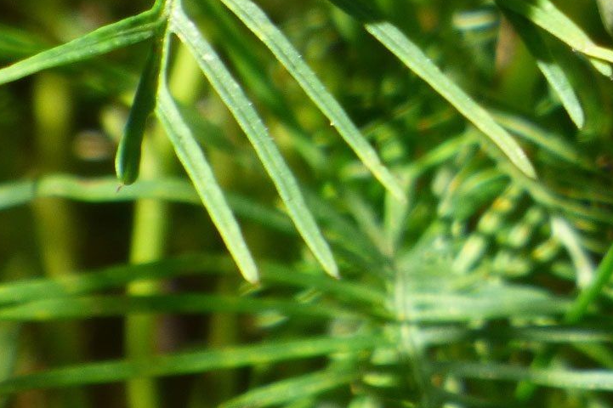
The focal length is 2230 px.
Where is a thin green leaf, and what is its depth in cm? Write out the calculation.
Pixel: (254, 137)
Edge pixels: (178, 9), (338, 273)
Size in the image = √((338 - 178)² + (273 - 9)²) = 309 px
True size ≈ 1.6 cm
Depth = focal length · true size / size in the image = 2230 · 1.6 / 309 = 11.5 cm
